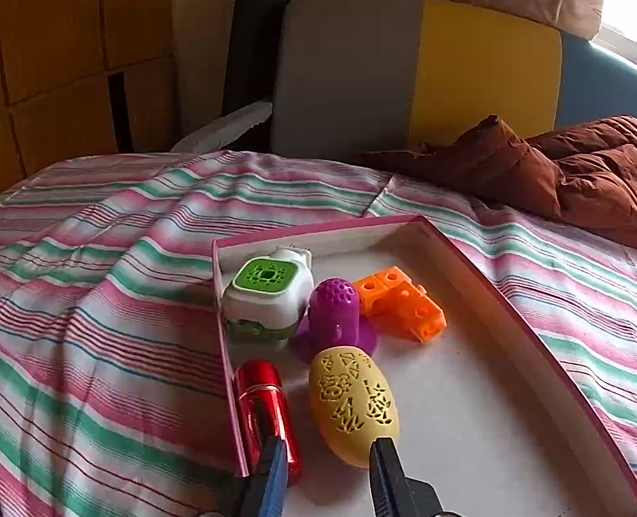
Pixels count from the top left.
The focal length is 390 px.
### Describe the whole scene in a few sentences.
A shallow white tray with a pink rim sits on a striped cloth and holds several colourful objects, including a yellow egg-shaped one, a shiny red cylinder, and purple, orange, and white-and-green items. Two dark gripper fingers reach in from the bottom edge. Behind the tray are a brown puffy quilted fabric and a backdrop with grey, yellow and blue panels.

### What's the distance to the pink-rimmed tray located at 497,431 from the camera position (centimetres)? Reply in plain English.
18.9 centimeters or so.

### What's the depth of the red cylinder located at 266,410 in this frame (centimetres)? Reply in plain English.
The camera is 17.9 centimeters from the red cylinder located at 266,410.

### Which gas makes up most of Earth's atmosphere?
Nitrogen

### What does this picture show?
It shows a gripper reaching towards a tray of brightly coloured objects resting on a striped cloth.

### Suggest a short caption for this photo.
Colourful small objects gathered in a pink-rimmed tray on a striped cloth.

